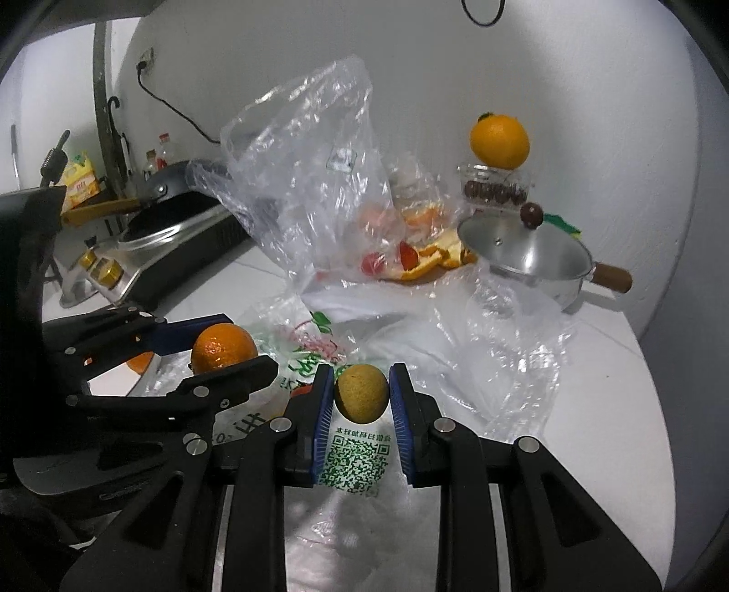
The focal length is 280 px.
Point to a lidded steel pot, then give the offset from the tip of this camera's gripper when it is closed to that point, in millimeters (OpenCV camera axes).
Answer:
(529, 255), offset (191, -84, 147)

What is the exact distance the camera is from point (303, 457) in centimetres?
6.7

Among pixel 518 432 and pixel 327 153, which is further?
pixel 327 153

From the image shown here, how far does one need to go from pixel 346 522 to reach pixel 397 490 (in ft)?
0.129

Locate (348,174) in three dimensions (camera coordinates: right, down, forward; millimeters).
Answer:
(-13, -143, 303)

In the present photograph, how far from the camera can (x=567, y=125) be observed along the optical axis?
343mm

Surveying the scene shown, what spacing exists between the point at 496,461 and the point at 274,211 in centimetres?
34.8

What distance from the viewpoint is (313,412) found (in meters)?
0.087

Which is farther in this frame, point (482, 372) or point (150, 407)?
point (482, 372)

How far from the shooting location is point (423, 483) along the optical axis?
2.46 inches

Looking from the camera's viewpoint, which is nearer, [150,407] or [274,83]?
[150,407]

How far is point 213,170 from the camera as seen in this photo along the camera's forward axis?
42.1 centimetres

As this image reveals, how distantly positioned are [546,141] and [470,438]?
56.0 centimetres

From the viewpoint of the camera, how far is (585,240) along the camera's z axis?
1.484 feet

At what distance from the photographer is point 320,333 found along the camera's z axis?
0.791 ft

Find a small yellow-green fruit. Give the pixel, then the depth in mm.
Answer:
[361,393], 109 mm

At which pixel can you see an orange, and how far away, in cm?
[500, 141], 32.4 cm

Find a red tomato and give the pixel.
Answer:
[301, 390]

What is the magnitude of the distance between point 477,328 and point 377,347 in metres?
0.086

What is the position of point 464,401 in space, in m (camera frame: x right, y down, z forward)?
(0.070, 0.071, 0.172)

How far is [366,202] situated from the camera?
308 millimetres
